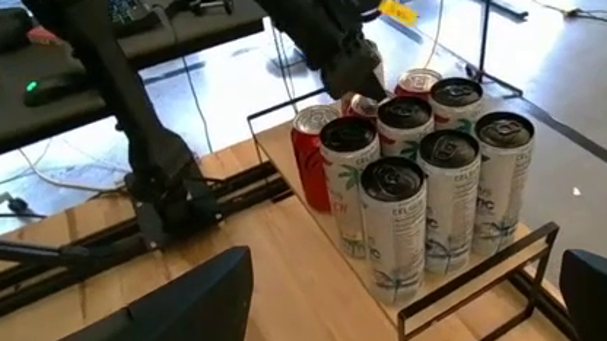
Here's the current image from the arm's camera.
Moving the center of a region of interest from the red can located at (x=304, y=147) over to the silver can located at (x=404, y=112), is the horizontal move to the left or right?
right

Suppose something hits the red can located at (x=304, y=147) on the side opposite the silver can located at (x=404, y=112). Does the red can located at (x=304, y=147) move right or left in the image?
right

